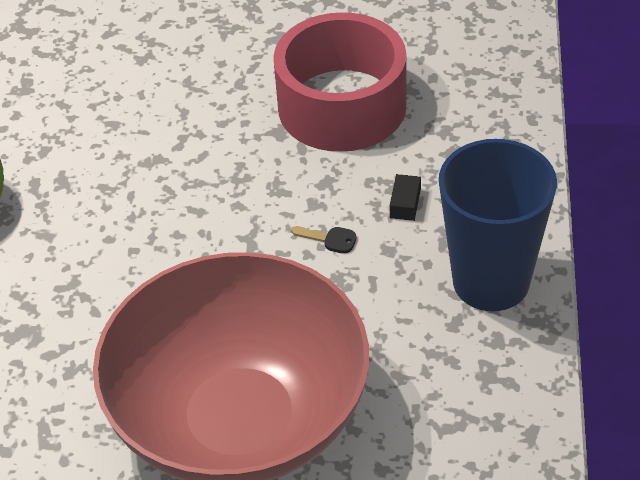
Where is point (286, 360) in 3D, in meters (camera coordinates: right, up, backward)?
(-0.020, -0.074, -0.907)

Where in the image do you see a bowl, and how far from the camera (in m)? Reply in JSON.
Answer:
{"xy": [231, 367], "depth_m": 0.909}

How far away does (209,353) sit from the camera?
0.913 meters

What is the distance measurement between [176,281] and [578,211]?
1304 mm

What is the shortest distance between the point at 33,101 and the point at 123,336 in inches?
10.75

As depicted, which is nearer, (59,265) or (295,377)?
(295,377)

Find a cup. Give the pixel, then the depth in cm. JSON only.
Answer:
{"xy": [495, 193], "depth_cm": 92.8}

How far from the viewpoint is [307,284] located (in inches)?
35.20

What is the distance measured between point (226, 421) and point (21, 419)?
12.5 centimetres

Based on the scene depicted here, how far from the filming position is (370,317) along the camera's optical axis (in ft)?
3.069

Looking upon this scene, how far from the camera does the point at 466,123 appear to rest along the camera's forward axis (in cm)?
104.7

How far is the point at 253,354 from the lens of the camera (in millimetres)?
913

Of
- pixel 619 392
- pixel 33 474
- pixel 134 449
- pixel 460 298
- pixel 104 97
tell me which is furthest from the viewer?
pixel 619 392

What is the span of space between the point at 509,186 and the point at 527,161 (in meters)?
0.026

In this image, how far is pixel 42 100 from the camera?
42.65 inches

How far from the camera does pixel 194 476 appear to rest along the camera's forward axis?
2.635 ft

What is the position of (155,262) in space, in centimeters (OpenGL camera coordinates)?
(-10.8, -1.5, -97.4)

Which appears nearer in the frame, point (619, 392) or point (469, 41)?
point (469, 41)

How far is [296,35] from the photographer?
41.14 inches
